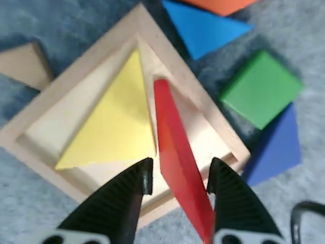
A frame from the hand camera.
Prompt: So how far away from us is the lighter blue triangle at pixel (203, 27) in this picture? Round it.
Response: Depth: 12 cm.

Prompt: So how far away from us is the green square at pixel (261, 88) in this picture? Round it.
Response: Depth: 13 cm.

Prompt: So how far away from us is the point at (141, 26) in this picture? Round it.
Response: Depth: 11 cm.

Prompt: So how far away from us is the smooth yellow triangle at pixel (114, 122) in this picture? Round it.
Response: Depth: 14 cm.

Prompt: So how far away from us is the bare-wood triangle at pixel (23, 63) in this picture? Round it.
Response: Depth: 13 cm.

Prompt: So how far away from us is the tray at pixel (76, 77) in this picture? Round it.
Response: Depth: 12 cm.

